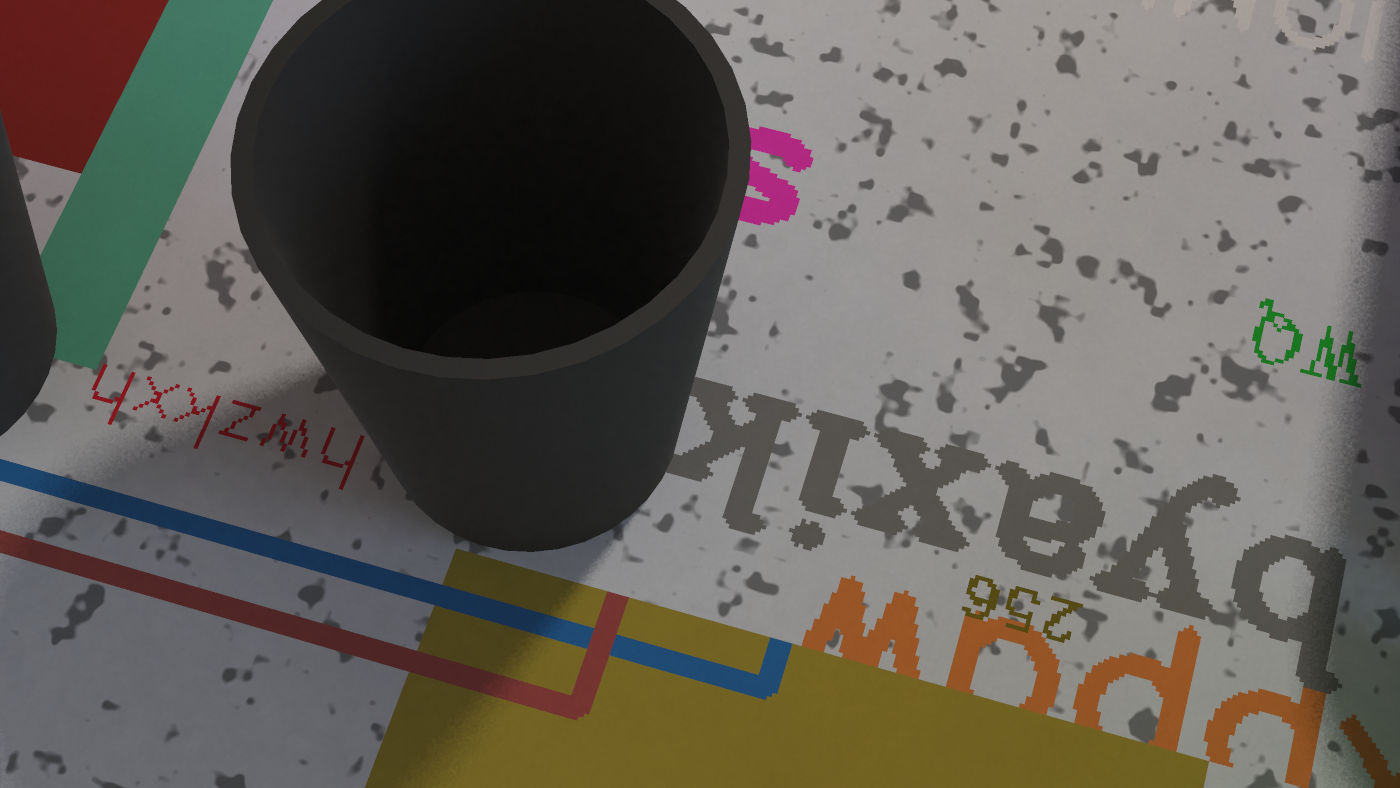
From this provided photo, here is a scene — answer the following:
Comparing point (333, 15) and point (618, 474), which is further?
point (618, 474)

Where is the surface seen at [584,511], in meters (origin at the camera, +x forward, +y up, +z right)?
(0.355, -0.018, -0.018)

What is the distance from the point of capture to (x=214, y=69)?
413mm

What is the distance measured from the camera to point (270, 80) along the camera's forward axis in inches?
12.36

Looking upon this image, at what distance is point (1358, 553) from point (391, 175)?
16.6 centimetres

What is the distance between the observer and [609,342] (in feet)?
0.97

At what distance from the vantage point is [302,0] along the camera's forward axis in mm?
420

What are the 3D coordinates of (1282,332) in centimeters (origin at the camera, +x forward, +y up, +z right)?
(38.8, 1.0, 9.9)

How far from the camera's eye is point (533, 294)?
0.39 metres

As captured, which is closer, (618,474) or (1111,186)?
(618,474)

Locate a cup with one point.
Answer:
(500, 240)

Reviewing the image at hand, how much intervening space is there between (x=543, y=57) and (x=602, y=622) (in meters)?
0.09

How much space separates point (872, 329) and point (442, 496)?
3.29 inches

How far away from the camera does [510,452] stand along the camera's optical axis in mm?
321

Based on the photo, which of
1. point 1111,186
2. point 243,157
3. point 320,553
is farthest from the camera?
point 1111,186

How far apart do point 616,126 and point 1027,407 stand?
88 millimetres

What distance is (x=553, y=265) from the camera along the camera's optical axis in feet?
1.25

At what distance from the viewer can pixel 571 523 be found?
35.9cm
